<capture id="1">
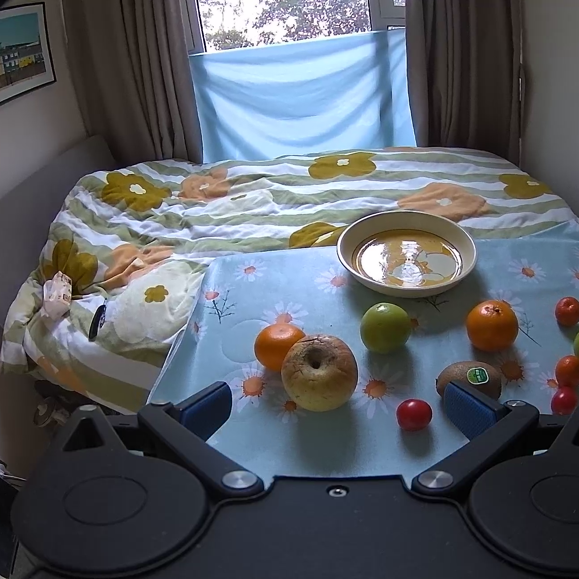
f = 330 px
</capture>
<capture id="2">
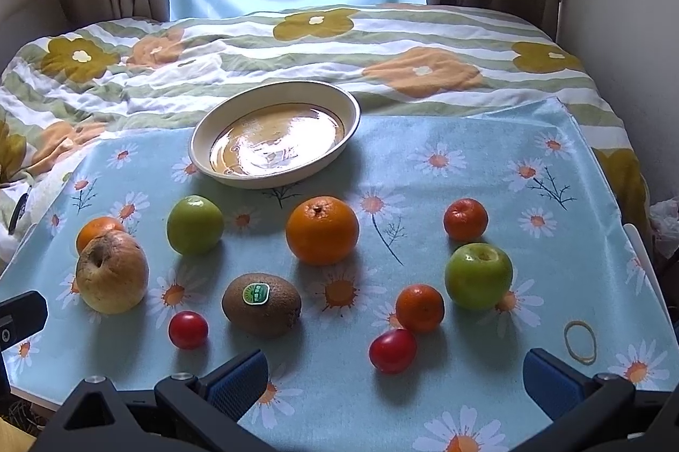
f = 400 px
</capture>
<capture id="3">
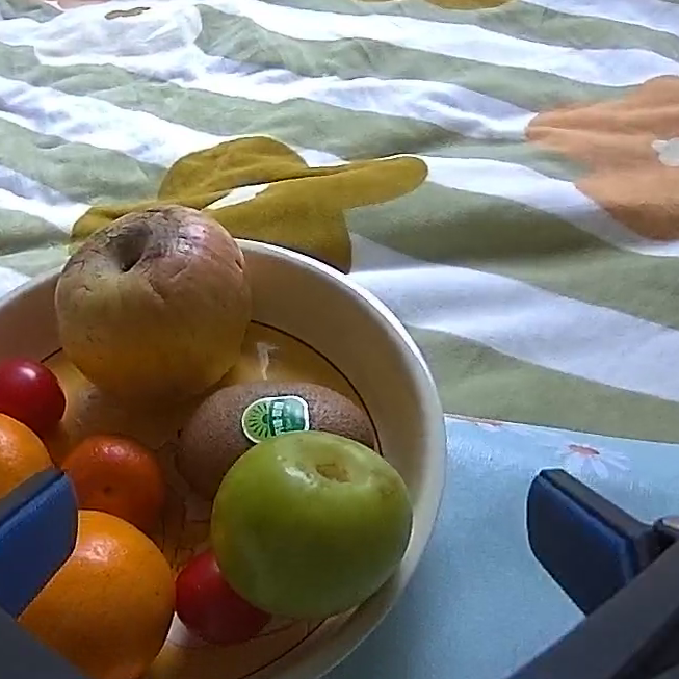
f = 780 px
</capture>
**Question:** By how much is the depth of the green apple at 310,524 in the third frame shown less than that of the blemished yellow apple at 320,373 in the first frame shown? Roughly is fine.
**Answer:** 101mm

